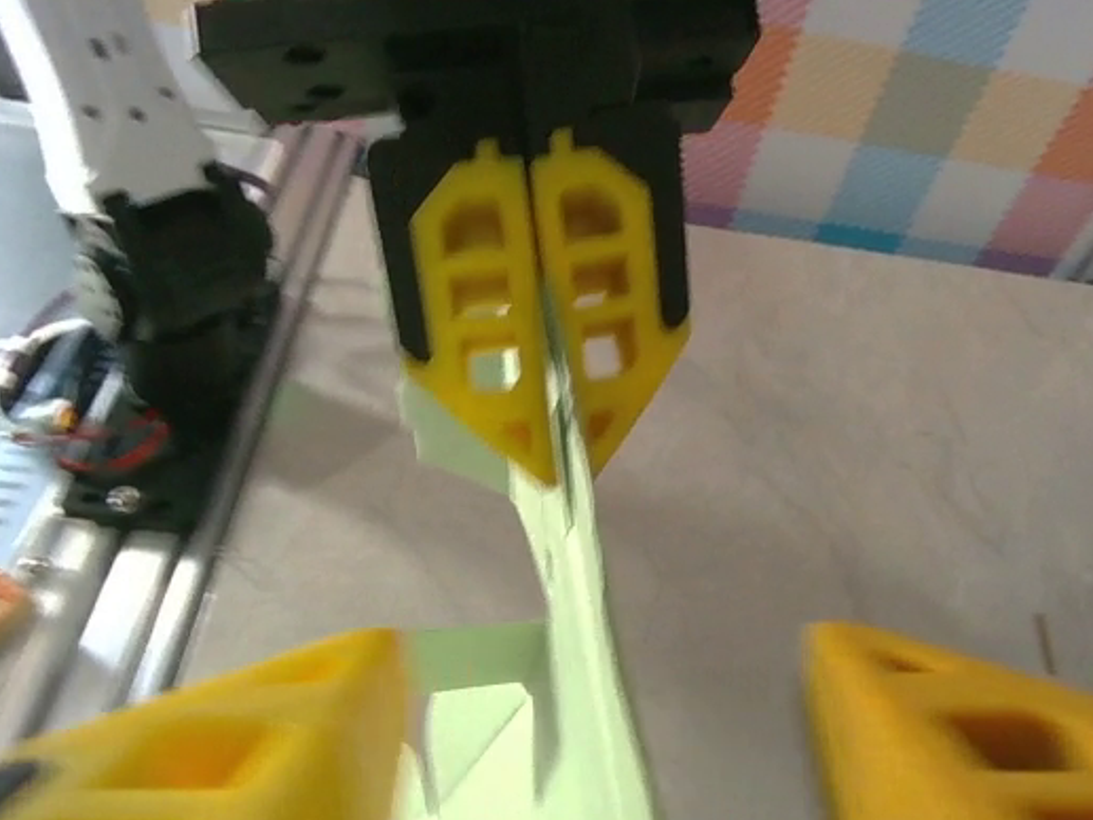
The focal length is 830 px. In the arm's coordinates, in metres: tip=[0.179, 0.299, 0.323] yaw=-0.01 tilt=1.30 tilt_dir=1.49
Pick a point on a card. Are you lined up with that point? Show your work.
Card: pixel (593, 696)
Going straight down, the gripper lands: below the image
Offset right in the image ≈ 0.008 m
Offset up in the image ≈ 0.018 m
Image right, in the arm's axes = (cos(yaw), sin(yaw)) = (cos(-0.01), sin(-0.01)) = (1.000, -0.010)
Image up, in the arm's axes = (-sin(yaw), cos(yaw)) = (0.010, 1.000)
Move = offset right × image right + offset up × image up = 0.008 × (1.000, -0.010) + 0.018 × (0.010, 1.000) = (0.008, 0.018) m
Goal = tip + move = (0.179, 0.299) + (0.008, 0.018) = (0.187, 0.317) m
Distance to move = √(0.008² + 0.018²) = 0.01970 m
Lined up (within 0.02 m)? 0.01970 < 0.02, so yes
